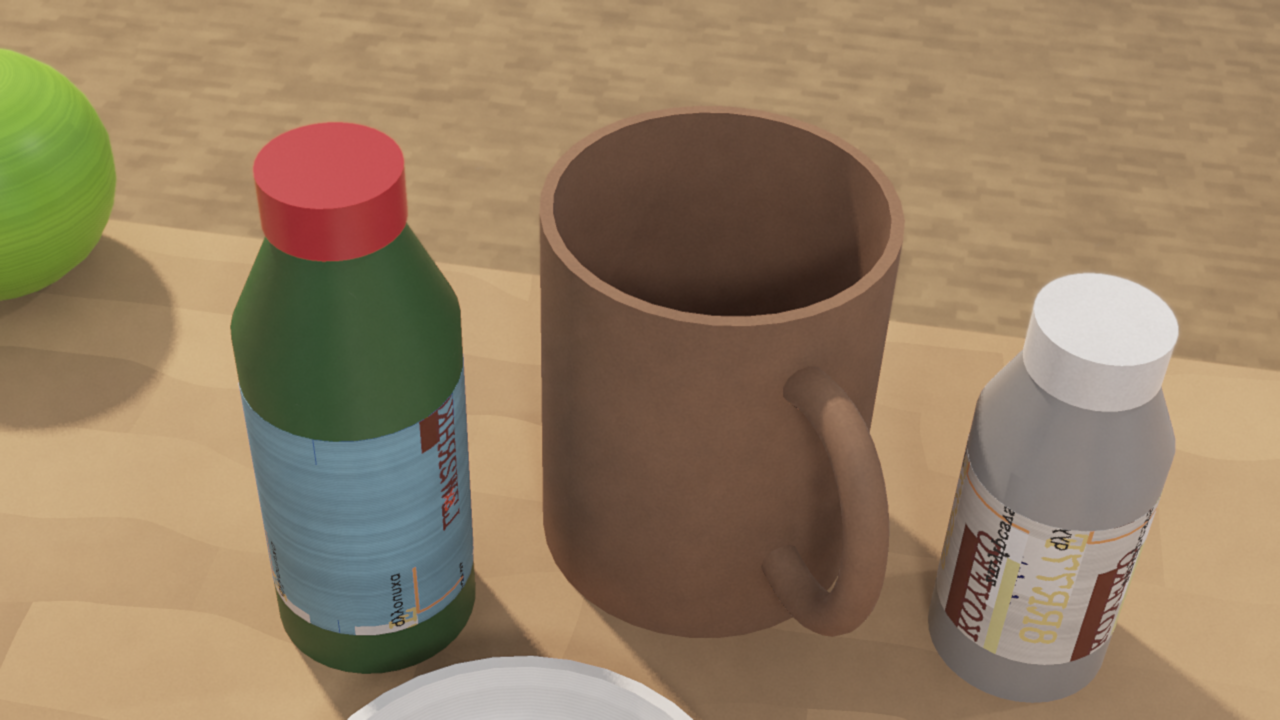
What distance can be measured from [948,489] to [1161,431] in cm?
10.3

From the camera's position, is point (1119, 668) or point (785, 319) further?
point (1119, 668)

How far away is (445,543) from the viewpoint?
0.39 m

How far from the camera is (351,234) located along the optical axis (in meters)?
0.33

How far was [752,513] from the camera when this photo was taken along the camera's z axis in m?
0.39

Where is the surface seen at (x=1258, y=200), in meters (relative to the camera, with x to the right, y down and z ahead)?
(0.731, -0.188, 1.967)

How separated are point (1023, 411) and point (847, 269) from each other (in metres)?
0.07

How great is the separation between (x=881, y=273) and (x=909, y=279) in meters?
1.50

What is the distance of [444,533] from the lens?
386 millimetres

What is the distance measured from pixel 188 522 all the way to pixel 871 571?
189 millimetres

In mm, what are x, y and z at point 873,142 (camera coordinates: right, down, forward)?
(285, -265, 2032)

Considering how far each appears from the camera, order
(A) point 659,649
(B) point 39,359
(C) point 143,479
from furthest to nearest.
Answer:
(B) point 39,359, (C) point 143,479, (A) point 659,649

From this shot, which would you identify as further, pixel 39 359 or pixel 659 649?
pixel 39 359

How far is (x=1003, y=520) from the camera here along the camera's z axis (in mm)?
371

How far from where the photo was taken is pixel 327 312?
33.7 centimetres

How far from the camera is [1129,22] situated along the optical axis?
7.434 feet

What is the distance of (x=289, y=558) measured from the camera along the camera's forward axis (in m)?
0.39
